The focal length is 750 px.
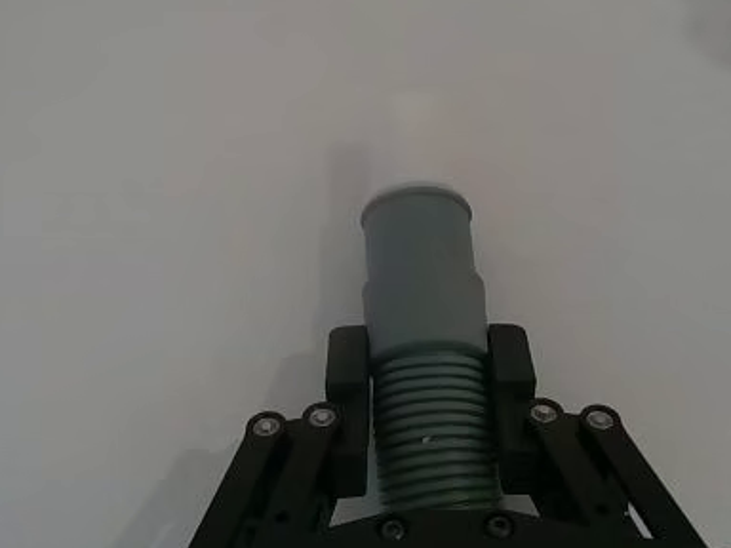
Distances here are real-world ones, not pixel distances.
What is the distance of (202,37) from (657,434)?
0.15 meters

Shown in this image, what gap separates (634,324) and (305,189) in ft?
0.27

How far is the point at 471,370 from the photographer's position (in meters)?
0.15

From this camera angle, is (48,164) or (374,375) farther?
(48,164)

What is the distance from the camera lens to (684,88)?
202 millimetres

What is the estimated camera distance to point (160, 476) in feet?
0.52

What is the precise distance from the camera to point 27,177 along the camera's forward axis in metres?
0.18

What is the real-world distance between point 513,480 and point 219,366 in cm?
7.0

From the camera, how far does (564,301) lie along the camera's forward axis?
17.0cm

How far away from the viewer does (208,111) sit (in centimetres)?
19.2

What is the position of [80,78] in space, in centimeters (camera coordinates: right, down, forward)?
(-7.2, -5.0, 19.4)

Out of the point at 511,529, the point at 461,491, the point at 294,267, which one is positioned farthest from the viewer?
the point at 294,267

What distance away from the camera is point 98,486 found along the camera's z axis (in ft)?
0.51

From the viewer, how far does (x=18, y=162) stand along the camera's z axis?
0.604 feet

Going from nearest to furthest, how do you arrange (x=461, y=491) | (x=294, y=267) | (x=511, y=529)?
(x=511, y=529) → (x=461, y=491) → (x=294, y=267)

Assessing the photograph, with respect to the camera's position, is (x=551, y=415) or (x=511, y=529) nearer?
(x=511, y=529)

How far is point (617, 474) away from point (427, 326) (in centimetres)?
4.5

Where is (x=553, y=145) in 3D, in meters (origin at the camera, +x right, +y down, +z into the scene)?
(0.049, -0.033, 0.191)

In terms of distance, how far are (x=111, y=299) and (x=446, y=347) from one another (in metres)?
0.08

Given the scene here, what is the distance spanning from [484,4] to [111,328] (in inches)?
5.31

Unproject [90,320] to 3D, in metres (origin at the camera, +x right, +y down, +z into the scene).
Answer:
(-0.061, 0.010, 0.169)

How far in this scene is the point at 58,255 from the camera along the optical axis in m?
0.17
